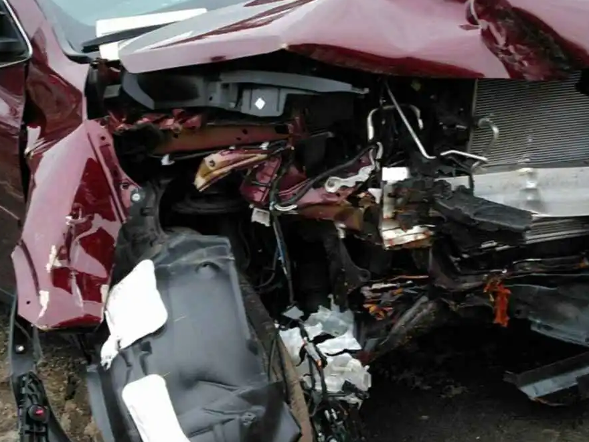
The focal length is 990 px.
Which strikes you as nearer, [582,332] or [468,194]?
[468,194]

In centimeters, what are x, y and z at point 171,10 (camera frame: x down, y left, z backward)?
(-66, 39, -307)

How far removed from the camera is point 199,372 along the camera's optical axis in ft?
7.41

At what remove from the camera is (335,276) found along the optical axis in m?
2.71

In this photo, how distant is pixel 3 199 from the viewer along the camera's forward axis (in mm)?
3263

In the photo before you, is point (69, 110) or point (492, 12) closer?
point (492, 12)

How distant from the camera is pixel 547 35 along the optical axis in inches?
85.0

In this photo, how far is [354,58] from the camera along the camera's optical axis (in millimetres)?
2232

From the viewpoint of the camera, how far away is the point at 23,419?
2.50 m

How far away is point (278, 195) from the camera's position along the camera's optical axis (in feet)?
8.30

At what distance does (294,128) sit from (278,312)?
2.06ft

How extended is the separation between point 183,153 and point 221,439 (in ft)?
2.67

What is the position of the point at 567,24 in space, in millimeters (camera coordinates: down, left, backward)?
(-429, -593, -2160)

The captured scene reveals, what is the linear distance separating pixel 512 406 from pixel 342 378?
779mm

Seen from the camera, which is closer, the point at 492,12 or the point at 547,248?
the point at 492,12

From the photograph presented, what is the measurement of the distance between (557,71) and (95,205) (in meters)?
1.18

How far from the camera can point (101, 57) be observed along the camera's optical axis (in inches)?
107

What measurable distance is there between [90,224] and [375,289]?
774 millimetres

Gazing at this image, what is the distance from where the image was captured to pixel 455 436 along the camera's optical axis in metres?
3.10

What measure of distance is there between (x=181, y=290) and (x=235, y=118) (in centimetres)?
47

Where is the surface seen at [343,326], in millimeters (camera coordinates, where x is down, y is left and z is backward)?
(286, -131, -2727)
